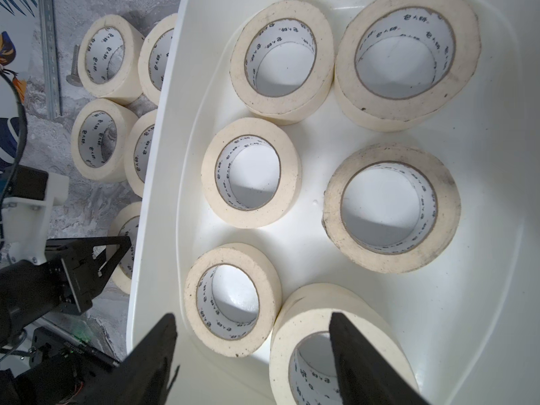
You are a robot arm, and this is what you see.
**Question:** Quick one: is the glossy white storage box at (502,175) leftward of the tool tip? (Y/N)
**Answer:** N.

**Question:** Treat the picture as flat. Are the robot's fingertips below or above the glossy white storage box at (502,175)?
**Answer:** Below.

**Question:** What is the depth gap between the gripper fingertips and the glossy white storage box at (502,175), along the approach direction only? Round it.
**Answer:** Approximately 13 centimeters.

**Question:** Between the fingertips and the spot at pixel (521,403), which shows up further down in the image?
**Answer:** The spot at pixel (521,403).

